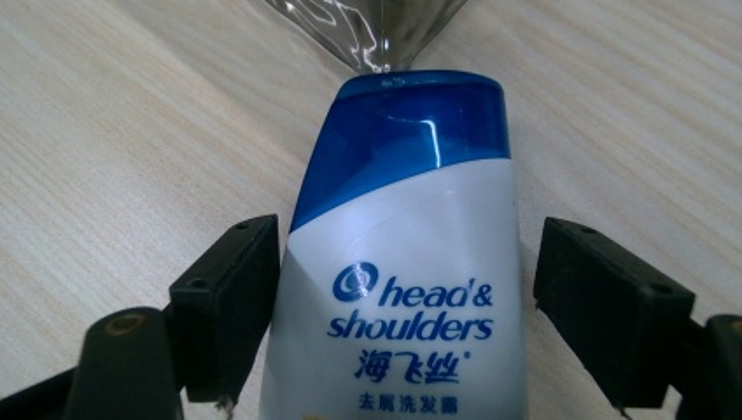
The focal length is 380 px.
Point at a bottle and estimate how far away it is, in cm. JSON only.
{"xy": [394, 343], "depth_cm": 7.4}
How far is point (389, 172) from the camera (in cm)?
8.1
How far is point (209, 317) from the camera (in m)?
0.06
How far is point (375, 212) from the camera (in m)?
0.08
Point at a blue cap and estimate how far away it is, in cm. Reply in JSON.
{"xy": [415, 121], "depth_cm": 8.3}
